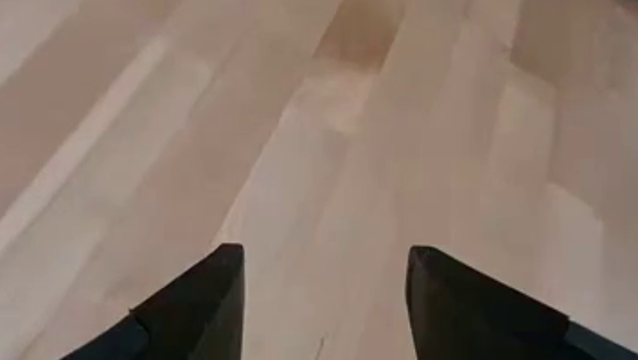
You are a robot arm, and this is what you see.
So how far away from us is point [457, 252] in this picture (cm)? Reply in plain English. Point [457, 252] appears at a camera distance of 36.6 cm.
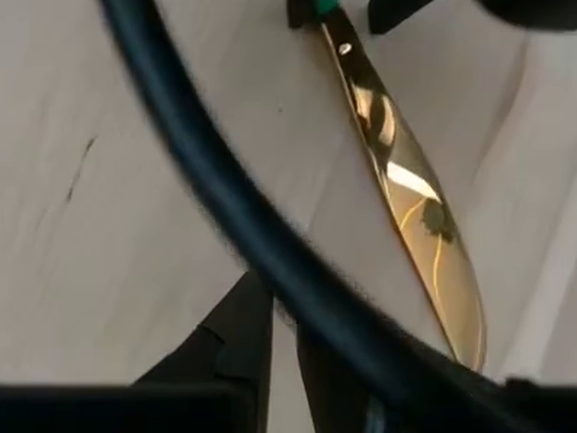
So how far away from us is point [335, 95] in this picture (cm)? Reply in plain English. Point [335, 95] appears at a camera distance of 16.4 cm.
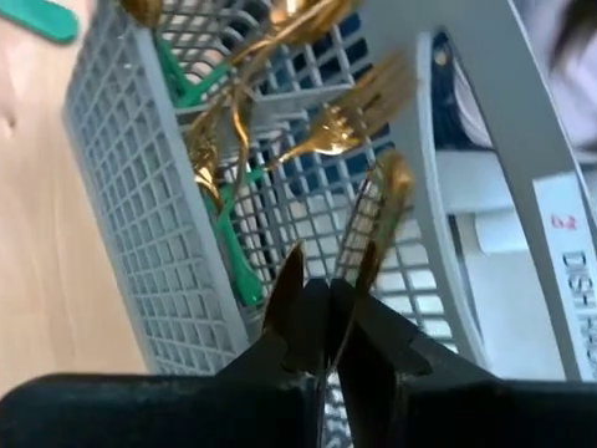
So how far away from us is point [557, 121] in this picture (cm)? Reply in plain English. Point [557, 121] appears at a camera distance of 13.0 cm.
